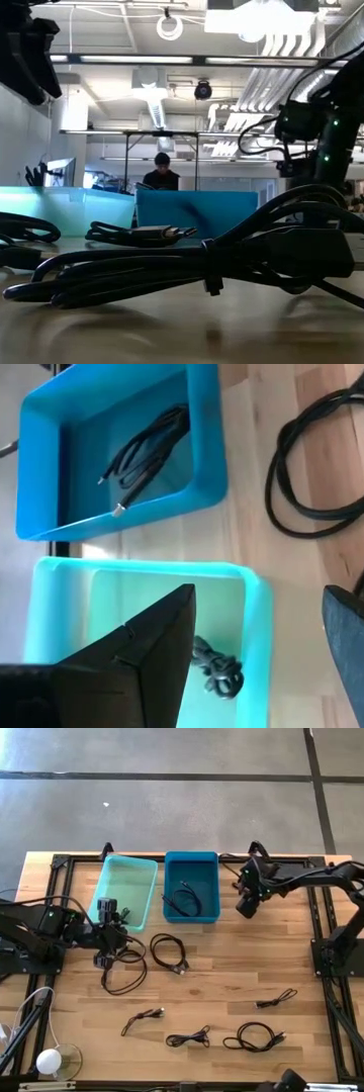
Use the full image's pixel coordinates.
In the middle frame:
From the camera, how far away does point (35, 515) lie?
1.404 ft

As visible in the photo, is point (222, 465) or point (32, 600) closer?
point (222, 465)

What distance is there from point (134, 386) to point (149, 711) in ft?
1.340

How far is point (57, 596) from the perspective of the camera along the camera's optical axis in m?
0.383

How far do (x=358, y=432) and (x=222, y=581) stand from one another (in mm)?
175

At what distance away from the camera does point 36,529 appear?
0.424 m

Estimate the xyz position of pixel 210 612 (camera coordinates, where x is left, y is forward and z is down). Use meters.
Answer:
(-0.027, 0.313, 0.063)

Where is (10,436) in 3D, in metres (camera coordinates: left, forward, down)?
(1.170, 2.449, -0.759)

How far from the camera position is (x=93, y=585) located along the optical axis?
0.417 metres

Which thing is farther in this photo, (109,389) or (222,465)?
(109,389)

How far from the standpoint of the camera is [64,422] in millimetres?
474

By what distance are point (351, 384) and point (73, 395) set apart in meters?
0.322

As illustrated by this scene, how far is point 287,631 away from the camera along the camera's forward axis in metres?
0.265

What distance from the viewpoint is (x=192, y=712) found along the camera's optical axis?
30.9 centimetres

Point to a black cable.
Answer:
(142, 455)

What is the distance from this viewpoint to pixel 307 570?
0.261 meters

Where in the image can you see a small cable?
(218, 667)

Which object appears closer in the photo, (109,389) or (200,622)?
(200,622)

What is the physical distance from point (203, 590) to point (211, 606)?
0.058 ft
